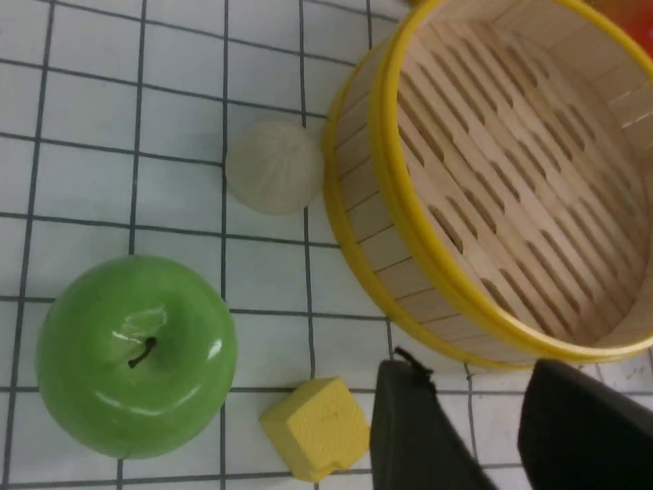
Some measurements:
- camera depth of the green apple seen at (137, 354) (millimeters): 220
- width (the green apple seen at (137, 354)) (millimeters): 75
